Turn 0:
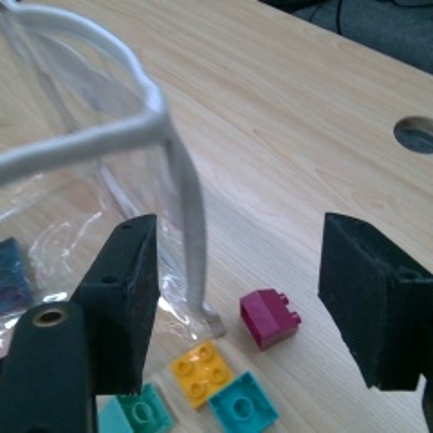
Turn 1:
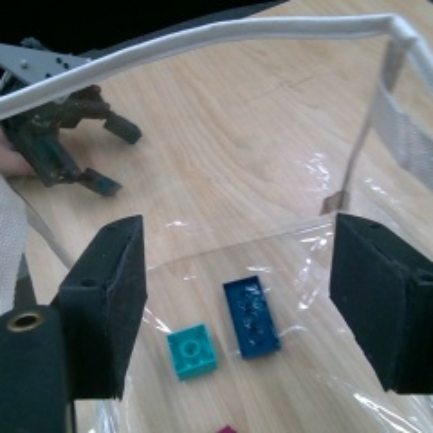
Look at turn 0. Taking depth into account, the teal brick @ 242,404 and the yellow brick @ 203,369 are 3 cm apart.
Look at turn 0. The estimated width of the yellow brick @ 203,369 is 3 cm.
